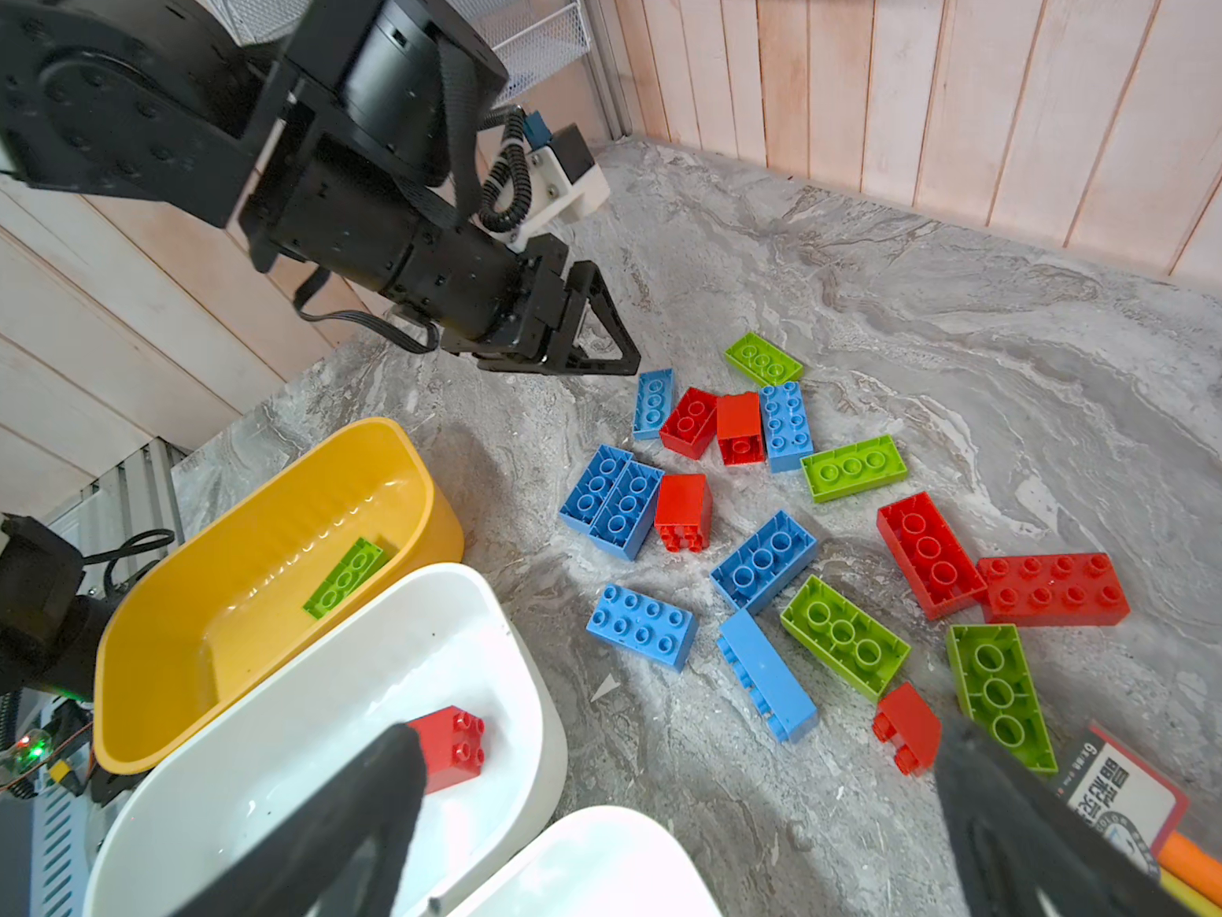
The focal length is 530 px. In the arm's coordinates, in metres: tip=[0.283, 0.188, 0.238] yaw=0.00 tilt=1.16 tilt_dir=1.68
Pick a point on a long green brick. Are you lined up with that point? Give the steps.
Long green brick: at (849, 641)
Spot straight below the gripper: (779, 848)
Offset right in the picture ≈ 0.052 m
Offset up in the picture ≈ 0.086 m
Picture right, in the arm's axes = (cos(yaw), sin(yaw)) = (cos(0.00), sin(0.00)) = (1.000, 0.000)
Picture up, in the arm's axes = (-sin(yaw), cos(yaw)) = (0.000, 1.000)
Move = offset right × picture right + offset up × picture up = 0.052 × (1.000, 0.000) + 0.086 × (0.000, 1.000) = (0.052, 0.086) m
New position = tip + move = (0.283, 0.188) + (0.052, 0.086) = (0.335, 0.274) m
Distance to move = √(0.052² + 0.086²) = 0.100 m
Lined up (within 0.02 m)? 0.100 ≥ 0.02, so no
